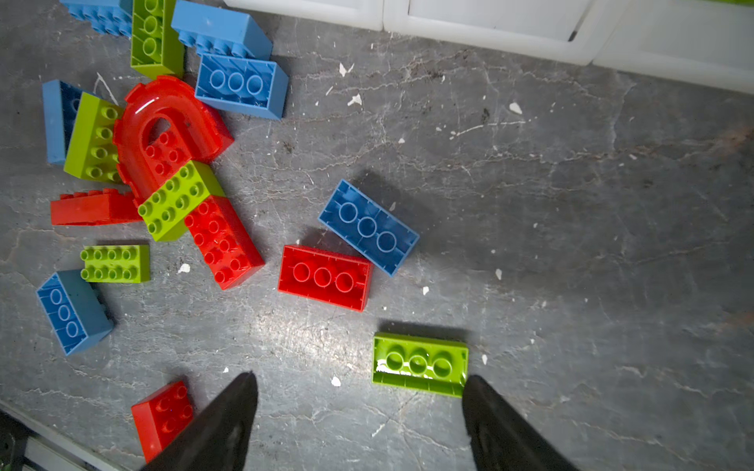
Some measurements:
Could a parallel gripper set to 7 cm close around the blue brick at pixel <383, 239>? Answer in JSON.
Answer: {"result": true}
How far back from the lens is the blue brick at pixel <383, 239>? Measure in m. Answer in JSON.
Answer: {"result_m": 0.18}
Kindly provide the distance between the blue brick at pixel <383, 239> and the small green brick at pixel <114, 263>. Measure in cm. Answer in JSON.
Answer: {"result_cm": 24}
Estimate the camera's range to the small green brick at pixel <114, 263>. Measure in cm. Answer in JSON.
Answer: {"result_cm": 24}
